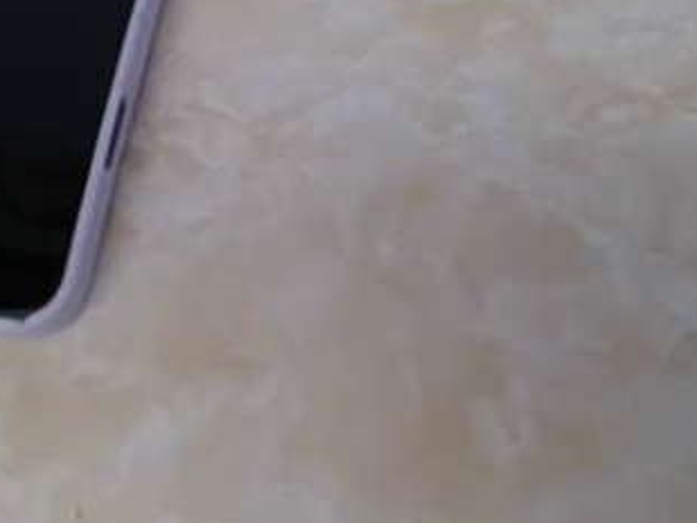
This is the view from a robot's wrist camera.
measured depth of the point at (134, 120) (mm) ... 290
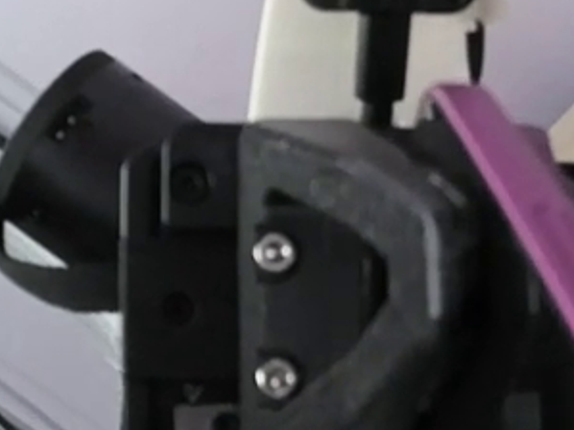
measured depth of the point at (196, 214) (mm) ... 178
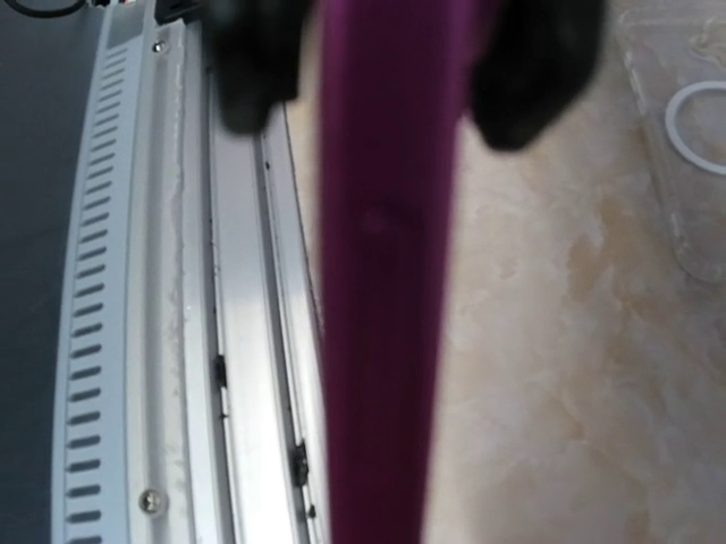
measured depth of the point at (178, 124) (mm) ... 305
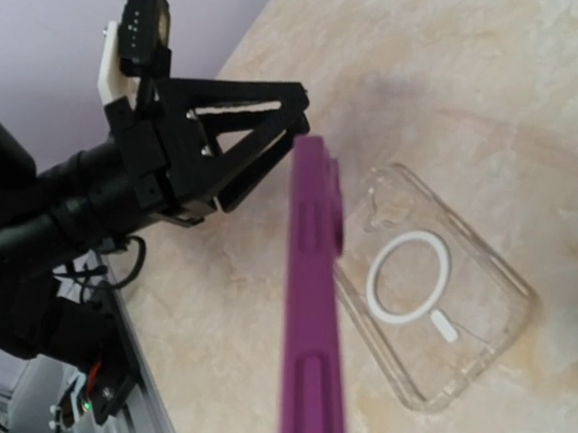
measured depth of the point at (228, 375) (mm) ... 377
